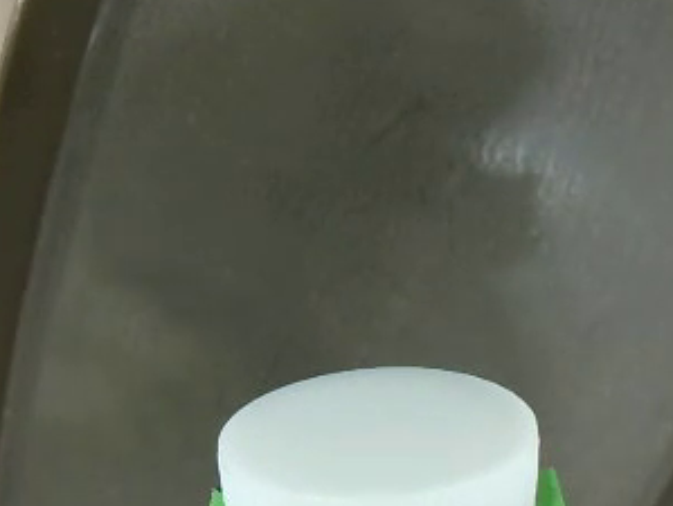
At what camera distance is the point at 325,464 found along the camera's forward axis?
0.406 ft

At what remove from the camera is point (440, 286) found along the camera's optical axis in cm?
27.6

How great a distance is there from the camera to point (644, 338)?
28.0 cm

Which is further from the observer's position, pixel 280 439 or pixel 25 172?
pixel 25 172

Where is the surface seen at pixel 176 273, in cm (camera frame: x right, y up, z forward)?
(-5.5, -0.6, 27.7)

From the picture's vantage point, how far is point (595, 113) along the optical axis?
0.844 feet

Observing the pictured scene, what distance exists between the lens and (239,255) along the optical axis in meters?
0.274

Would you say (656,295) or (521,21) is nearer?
(521,21)

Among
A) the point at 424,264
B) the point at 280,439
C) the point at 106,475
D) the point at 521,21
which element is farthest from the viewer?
the point at 106,475

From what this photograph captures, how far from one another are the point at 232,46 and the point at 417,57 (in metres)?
0.058

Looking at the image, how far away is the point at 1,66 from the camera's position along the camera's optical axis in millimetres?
255

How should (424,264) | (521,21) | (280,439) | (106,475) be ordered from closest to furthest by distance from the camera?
(280,439) → (521,21) → (424,264) → (106,475)

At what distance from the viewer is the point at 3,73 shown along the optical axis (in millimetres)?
253

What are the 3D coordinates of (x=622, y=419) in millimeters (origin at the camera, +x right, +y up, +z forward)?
(107, -61, 289)

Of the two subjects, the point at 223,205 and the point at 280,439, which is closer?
the point at 280,439

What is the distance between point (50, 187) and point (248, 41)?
82 millimetres

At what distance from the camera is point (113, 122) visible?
10.28 inches

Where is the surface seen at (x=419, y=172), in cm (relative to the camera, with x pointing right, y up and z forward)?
(2.7, 2.7, 26.5)

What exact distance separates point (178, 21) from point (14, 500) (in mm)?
199

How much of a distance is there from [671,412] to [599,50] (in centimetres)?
13.8

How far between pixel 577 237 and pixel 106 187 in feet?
0.523

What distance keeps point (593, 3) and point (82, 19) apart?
16.4cm

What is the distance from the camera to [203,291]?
0.278 meters
